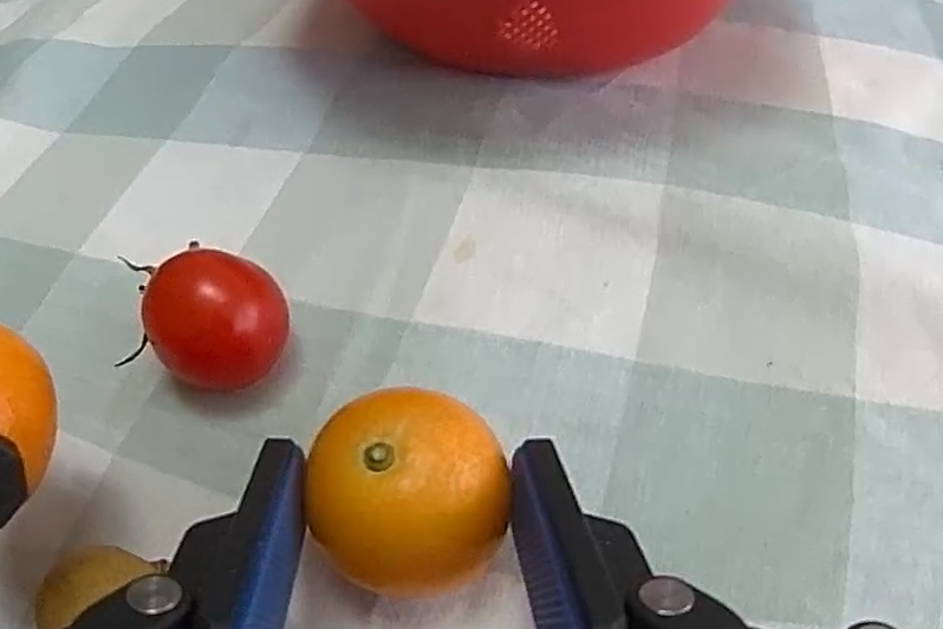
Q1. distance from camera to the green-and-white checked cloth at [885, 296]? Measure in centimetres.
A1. 15.1 centimetres

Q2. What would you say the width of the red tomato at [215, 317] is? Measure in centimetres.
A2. 3.4 centimetres

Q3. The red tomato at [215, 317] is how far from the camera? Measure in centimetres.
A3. 14.8 centimetres

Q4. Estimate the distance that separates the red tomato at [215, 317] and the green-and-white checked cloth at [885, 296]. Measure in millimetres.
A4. 159 millimetres

